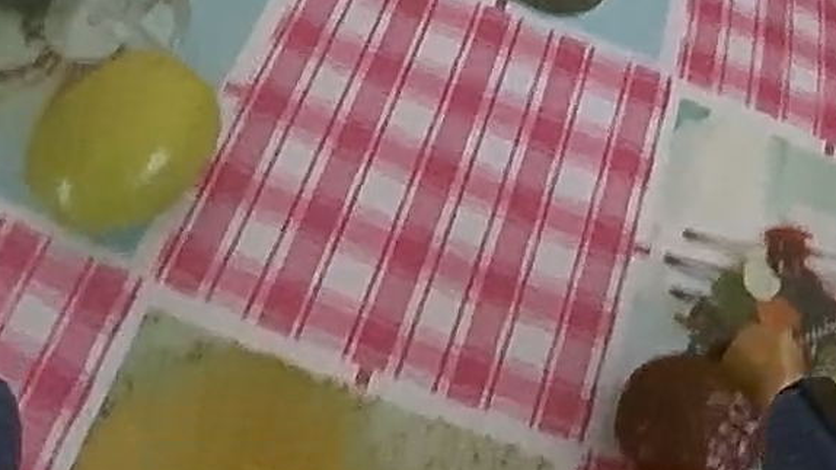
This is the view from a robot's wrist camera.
<question>With the gripper at the image centre, which of its sides is less likely to bump the green fruit at pixel [130, 131], left or right?</question>
<answer>right</answer>
<question>To grab the green fruit at pixel [130, 131], should the gripper move toward the left or right side of the image?</question>
<answer>left</answer>
